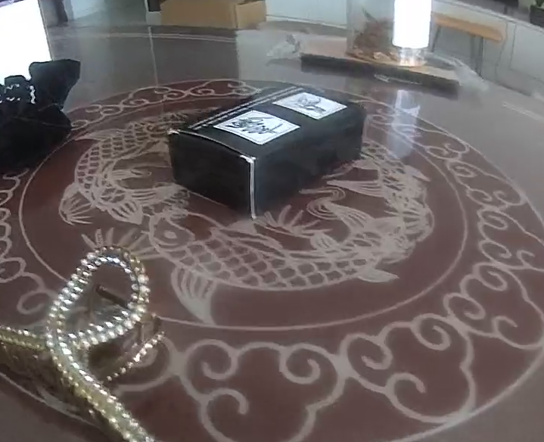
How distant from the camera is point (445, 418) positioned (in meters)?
0.14

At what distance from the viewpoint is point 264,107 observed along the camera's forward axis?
0.851 ft

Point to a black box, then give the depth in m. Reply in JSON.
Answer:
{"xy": [267, 142], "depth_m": 0.222}

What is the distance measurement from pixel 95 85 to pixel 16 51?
0.292ft

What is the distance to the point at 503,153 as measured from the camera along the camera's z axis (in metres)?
0.32

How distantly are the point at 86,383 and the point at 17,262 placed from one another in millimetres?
109

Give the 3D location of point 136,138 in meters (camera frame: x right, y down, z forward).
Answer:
(-0.090, -0.060, 0.309)

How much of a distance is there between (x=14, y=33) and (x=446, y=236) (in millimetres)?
411

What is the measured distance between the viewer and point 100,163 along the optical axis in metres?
0.28

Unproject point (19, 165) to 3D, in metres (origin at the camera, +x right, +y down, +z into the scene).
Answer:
(-0.160, -0.044, 0.272)

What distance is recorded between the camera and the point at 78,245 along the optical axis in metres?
0.21

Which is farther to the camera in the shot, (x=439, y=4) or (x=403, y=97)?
(x=439, y=4)

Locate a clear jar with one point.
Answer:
(388, 10)

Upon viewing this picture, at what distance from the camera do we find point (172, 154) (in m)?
0.24

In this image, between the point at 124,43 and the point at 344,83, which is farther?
the point at 124,43

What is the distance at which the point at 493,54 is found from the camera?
7.751 ft

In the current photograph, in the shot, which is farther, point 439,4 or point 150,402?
point 439,4

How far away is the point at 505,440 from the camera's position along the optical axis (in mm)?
134

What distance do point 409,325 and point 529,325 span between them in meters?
0.06
